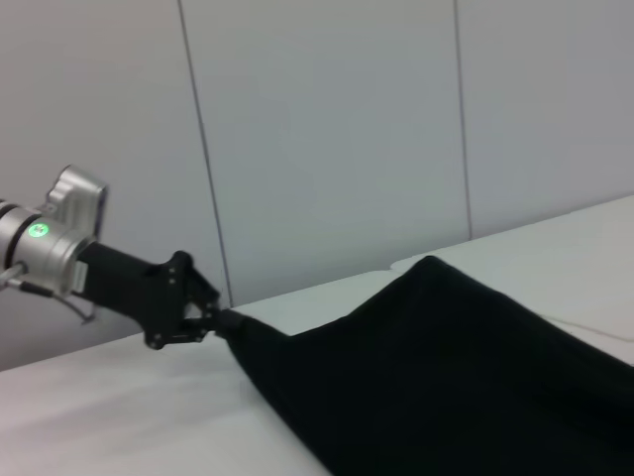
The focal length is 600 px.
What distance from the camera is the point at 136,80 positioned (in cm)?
74.7

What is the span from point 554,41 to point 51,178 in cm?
77.2

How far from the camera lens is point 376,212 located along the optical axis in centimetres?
90.6

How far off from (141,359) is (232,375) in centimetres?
13.2

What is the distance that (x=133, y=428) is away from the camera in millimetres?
492

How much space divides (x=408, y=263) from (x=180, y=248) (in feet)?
1.074

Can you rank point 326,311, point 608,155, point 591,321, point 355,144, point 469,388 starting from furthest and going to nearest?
point 608,155
point 355,144
point 326,311
point 591,321
point 469,388

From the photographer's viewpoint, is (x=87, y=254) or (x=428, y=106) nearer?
(x=87, y=254)

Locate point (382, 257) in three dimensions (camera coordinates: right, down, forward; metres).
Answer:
(0.092, 0.028, 0.925)

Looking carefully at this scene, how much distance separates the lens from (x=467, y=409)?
0.433m

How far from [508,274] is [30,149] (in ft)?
1.970

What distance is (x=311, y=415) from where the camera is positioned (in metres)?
0.452

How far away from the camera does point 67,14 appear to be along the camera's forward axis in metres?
0.709

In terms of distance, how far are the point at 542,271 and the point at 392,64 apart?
1.172 feet

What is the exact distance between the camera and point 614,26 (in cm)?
100.1

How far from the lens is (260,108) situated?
80.9 centimetres

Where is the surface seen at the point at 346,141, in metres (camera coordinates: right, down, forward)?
(0.033, -0.142, 0.865)

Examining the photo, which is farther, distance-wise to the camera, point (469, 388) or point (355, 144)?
point (355, 144)

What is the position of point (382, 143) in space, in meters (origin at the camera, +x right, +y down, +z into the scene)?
(0.088, -0.142, 0.887)

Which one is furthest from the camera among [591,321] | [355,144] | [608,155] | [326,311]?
[608,155]

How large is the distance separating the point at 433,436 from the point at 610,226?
25.53 inches

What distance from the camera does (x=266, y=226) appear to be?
84.4cm

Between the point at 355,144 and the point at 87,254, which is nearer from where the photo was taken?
the point at 87,254
